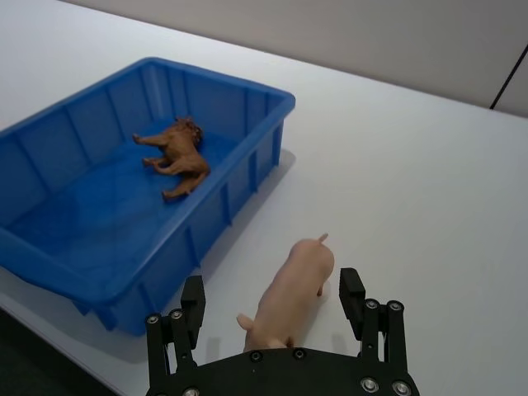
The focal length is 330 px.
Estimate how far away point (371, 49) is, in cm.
47.4
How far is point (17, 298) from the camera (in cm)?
23.1
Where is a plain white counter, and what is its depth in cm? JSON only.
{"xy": [412, 165], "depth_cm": 35.2}
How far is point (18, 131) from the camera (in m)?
0.253
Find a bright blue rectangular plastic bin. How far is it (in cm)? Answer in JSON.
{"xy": [223, 79], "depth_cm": 32.4}
